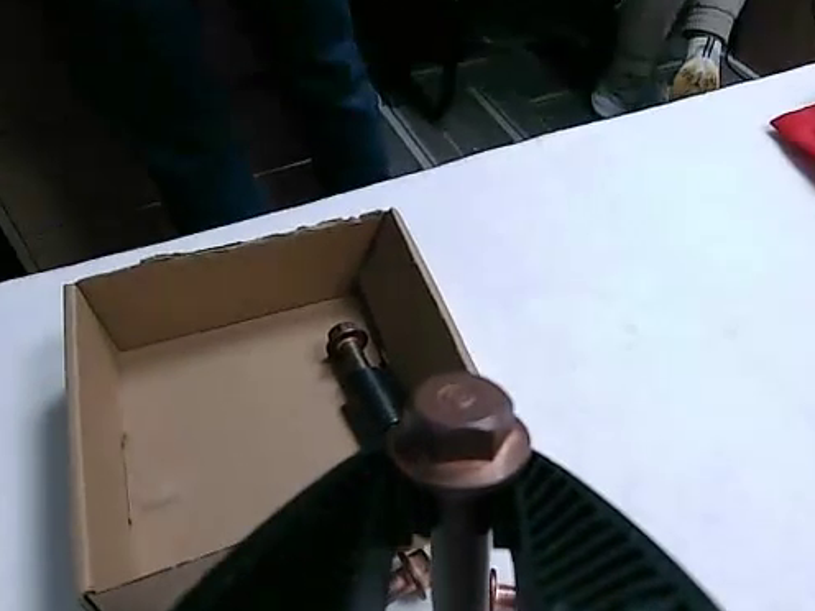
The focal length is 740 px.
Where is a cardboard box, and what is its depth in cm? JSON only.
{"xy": [202, 391], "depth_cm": 35.1}
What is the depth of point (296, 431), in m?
0.34
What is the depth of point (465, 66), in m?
1.86
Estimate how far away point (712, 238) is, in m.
0.44
